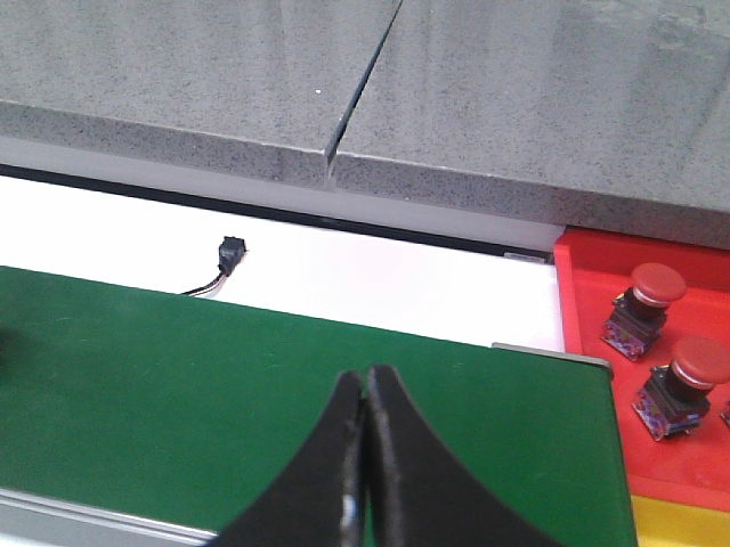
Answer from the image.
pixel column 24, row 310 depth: 37.5 cm
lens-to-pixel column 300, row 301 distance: 48.8 cm
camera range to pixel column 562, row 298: 46.5 cm
